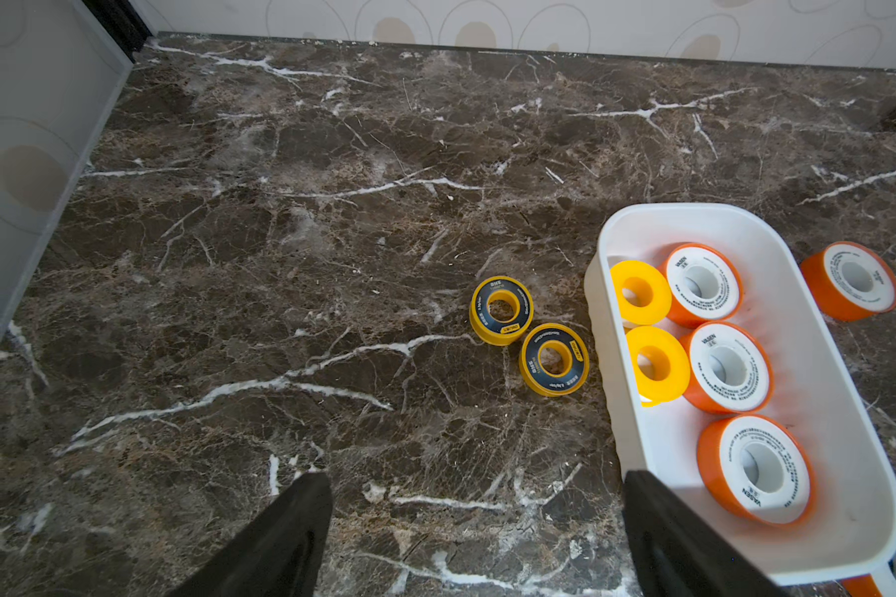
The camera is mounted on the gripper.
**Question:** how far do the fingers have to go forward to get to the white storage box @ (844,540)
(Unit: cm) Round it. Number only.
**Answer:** 6

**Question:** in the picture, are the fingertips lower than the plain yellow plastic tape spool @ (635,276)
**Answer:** yes

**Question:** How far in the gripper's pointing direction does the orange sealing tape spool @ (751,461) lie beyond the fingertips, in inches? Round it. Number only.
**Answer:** 5

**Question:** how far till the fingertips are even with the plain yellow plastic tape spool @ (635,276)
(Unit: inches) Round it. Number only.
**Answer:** 8

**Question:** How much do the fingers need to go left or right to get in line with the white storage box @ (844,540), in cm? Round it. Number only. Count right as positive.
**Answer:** 24

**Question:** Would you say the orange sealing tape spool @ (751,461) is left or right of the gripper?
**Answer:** right

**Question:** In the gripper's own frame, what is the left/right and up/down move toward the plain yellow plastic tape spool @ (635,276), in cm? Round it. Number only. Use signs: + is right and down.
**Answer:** (14, 3)

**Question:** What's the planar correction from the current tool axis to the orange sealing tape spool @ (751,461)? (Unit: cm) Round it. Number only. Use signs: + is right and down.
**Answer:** (22, 14)

